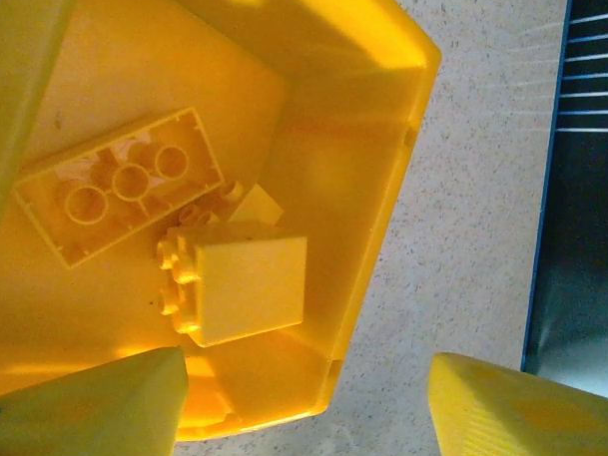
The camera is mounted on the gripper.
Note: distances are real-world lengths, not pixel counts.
Query: Tell me the distance between point 360,247 and point 404,243.
Result: Somewhere around 15.7 centimetres.
Query: From where this photo was taken, how far away is point 404,243?
Result: Looks like 28.6 centimetres.
Query: Depth reading at point 360,247?
Result: Somewhere near 13.9 centimetres.
Query: Please estimate how far point 147,201 lies from point 227,27.
Result: They're about 7.6 centimetres apart.
Query: What's the depth to point 147,201?
Result: Maybe 14.0 centimetres.
Query: Tell me the distance between the camera and point 227,27.
Result: Roughly 15.4 centimetres.
